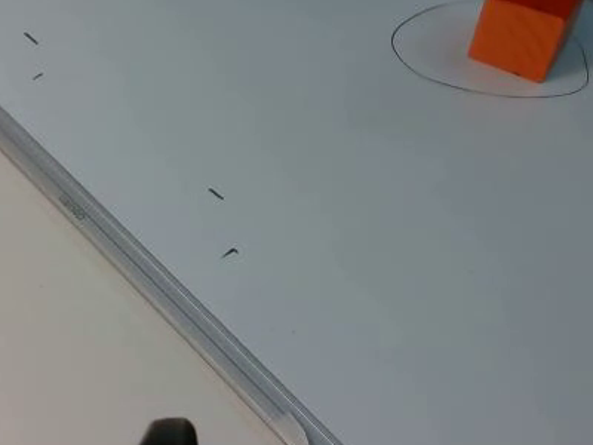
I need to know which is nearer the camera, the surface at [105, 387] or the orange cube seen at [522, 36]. the surface at [105, 387]
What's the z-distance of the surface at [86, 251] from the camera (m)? 0.491m
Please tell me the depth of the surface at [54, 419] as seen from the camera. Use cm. 42.6cm
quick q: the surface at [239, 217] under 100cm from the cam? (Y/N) Y
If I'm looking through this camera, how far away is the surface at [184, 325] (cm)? 45.8cm
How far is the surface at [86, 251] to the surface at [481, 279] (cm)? 21.1cm
